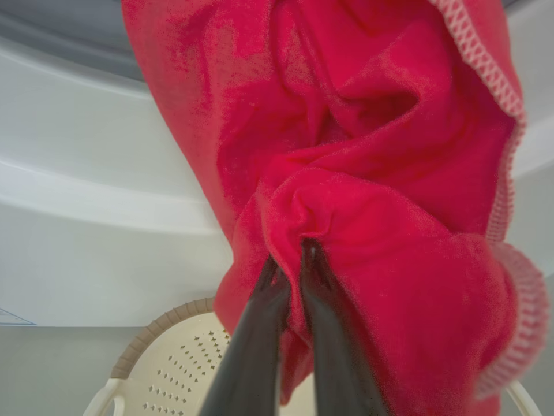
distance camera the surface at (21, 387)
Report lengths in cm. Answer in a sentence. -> Relative to the camera, the surface at (21, 387) sits at a depth of 31.9 cm.
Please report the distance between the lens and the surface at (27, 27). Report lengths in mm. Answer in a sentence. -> The distance from the camera to the surface at (27, 27) is 124 mm.
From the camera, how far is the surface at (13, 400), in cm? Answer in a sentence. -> The camera is separated from the surface at (13, 400) by 31.0 cm.
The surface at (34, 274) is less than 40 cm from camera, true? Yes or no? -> yes
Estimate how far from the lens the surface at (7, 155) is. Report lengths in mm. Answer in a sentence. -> From the lens, the surface at (7, 155) is about 164 mm away.
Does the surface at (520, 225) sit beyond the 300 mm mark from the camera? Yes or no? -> no
